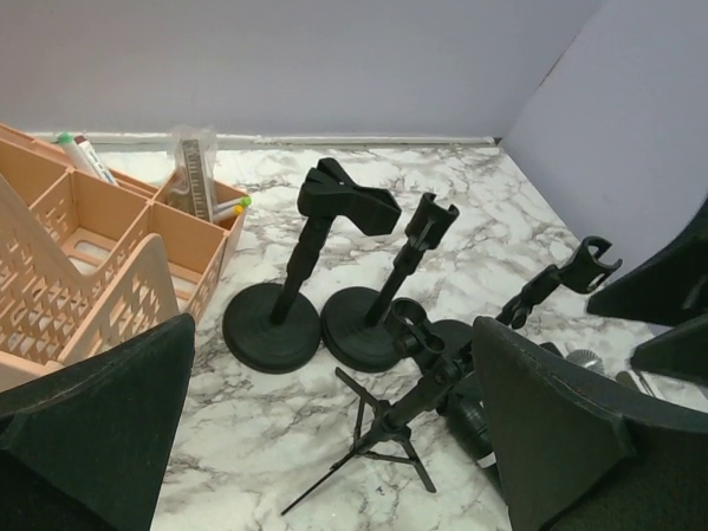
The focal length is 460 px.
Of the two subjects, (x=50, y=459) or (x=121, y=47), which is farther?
(x=121, y=47)

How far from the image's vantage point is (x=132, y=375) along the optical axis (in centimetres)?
10.7

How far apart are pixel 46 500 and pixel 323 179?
30.3 centimetres

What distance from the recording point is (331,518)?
421 mm

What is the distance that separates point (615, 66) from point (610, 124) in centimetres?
9.8

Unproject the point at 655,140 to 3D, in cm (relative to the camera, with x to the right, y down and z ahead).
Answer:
(50.2, -20.9, 76.4)

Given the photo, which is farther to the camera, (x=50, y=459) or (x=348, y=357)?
(x=348, y=357)

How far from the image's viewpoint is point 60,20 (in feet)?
1.596

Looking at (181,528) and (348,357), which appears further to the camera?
(348,357)

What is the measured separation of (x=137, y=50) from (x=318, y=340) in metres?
0.402

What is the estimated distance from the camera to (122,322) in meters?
0.228

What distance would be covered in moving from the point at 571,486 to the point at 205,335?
1.477 feet

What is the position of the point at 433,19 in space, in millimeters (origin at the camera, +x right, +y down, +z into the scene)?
(118, -366, 687)

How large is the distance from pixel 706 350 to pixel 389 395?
33.9 cm

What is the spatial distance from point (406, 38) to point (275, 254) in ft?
1.275

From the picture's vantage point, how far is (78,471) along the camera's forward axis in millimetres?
86

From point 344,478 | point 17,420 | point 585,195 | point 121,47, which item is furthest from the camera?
point 585,195

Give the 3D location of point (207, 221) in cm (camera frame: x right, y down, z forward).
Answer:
(-14.7, -4.4, 46.4)

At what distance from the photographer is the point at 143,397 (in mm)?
112

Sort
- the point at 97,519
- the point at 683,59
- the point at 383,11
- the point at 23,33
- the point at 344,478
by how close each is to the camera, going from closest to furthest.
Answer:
the point at 97,519 < the point at 344,478 < the point at 23,33 < the point at 383,11 < the point at 683,59

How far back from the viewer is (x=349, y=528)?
0.422m

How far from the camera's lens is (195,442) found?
0.419 m

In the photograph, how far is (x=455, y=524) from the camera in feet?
1.505
